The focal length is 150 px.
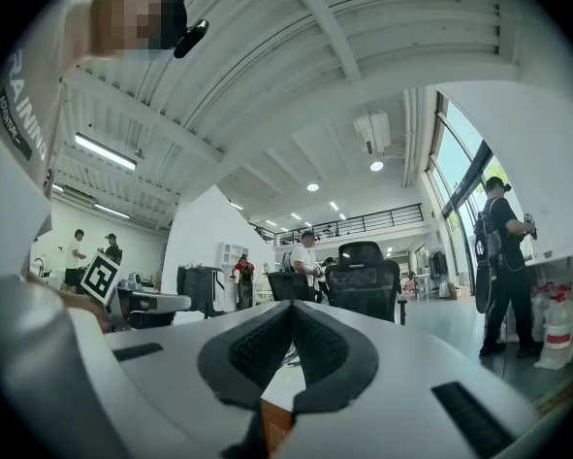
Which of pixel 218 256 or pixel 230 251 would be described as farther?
pixel 230 251

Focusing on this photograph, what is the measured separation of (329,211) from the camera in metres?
7.08

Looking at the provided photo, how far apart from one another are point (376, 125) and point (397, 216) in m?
3.63

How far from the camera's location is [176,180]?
8.004 ft

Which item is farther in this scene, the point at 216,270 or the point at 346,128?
the point at 346,128

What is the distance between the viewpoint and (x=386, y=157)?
4.48 meters

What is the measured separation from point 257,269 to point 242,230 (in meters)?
1.46

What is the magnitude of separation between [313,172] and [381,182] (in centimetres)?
312.1

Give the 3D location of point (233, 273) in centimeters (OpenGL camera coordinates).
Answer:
(-157.1, -128.0, -408.7)

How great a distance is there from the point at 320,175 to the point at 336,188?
1.04 meters

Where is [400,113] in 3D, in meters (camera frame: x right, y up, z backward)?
(3.378, 3.499, -2.930)

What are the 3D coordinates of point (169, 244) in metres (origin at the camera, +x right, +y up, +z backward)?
(-2.263, -0.281, -2.404)

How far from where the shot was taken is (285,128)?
1.36 metres

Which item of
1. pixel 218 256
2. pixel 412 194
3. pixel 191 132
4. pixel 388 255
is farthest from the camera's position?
pixel 388 255

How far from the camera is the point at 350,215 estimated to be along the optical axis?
21.045 ft

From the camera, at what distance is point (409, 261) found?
5286 millimetres

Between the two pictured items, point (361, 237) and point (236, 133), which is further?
point (361, 237)

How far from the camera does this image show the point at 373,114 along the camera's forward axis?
314.4cm

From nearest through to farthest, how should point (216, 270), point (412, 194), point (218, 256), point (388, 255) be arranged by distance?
point (216, 270), point (218, 256), point (412, 194), point (388, 255)

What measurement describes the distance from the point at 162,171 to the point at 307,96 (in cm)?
271.5

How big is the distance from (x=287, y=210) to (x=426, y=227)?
20.731 ft

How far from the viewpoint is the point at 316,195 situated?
7138 mm

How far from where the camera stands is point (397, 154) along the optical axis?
13.915 feet
